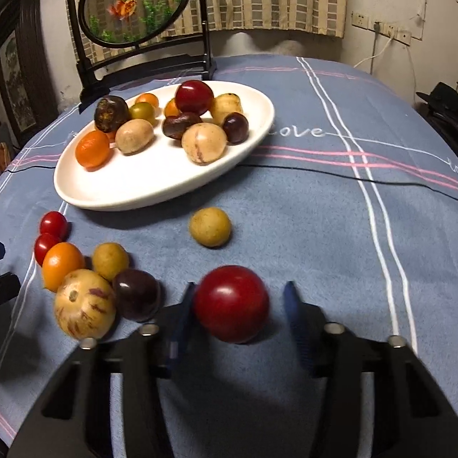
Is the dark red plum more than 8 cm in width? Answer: no
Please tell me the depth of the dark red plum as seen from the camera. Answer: approximately 9.1 cm
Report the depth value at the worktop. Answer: approximately 15.0 cm
